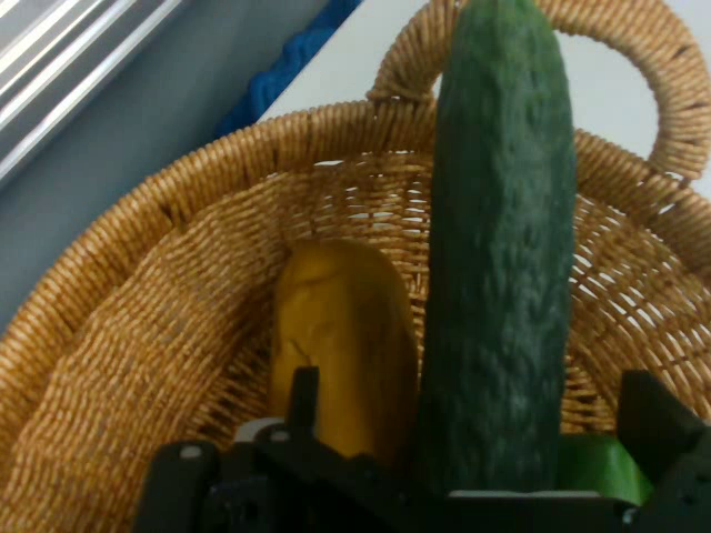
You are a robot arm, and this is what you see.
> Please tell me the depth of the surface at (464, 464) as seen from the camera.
The surface at (464, 464) sits about 6.5 in away.
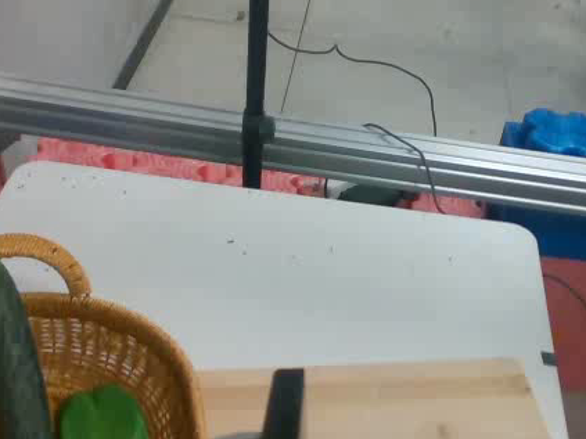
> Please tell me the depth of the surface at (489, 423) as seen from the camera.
The surface at (489, 423) sits about 27.9 in away.
